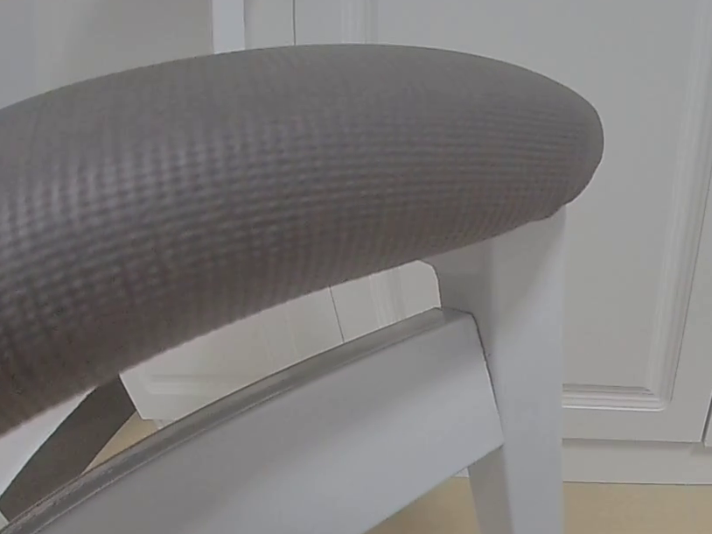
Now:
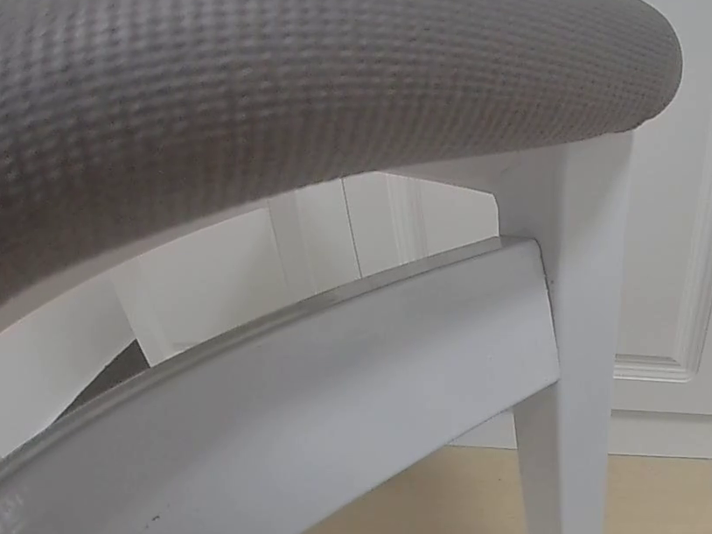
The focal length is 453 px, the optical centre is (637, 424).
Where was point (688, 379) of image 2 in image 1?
[663, 408]
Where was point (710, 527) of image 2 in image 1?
out of view
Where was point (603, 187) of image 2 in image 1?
[535, 261]
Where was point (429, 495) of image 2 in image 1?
[407, 527]
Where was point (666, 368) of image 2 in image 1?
[640, 397]
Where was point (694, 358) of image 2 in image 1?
[668, 387]
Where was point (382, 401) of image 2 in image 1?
[325, 483]
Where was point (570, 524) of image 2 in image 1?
out of view
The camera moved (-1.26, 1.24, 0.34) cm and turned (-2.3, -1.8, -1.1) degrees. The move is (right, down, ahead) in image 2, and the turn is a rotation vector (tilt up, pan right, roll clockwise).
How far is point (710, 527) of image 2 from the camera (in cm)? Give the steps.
Same point in image 1: out of view, so can't triangulate
Depth ≈ 51.9 cm
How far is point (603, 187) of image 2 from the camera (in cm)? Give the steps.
Same point in image 1: (535, 261)
Lens distortion: too large to triangulate
Depth ≈ 10.1 cm
